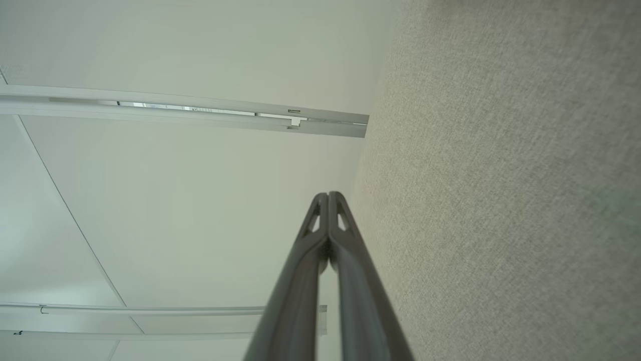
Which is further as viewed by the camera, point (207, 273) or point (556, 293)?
point (207, 273)

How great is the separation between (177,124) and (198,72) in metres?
0.154

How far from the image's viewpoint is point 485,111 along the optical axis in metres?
0.164

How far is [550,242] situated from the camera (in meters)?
0.122

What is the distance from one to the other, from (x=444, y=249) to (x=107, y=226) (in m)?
1.053

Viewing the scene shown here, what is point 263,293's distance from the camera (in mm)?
1152

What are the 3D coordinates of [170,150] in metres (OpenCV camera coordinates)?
(-0.441, -0.087, 0.717)

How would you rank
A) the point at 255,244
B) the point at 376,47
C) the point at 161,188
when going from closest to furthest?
the point at 376,47
the point at 161,188
the point at 255,244

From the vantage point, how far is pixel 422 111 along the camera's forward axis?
23.9cm

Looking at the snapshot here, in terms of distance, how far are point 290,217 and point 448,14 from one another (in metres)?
0.796

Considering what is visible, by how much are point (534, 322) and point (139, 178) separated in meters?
0.925

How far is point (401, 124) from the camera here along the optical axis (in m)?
0.280

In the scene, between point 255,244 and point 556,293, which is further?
point 255,244

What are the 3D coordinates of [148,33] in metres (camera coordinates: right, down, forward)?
(-0.406, -0.344, 0.564)

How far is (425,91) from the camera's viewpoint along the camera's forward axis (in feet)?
0.768

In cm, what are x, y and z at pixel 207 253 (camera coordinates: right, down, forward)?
(-44.4, 28.8, 96.3)

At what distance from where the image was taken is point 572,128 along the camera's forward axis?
0.113 meters

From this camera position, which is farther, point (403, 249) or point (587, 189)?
point (403, 249)

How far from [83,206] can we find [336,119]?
86.2cm

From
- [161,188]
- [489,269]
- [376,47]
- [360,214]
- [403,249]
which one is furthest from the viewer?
[161,188]

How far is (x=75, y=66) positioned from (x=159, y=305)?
1025 millimetres

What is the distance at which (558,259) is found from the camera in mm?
118

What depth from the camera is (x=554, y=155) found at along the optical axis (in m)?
0.121
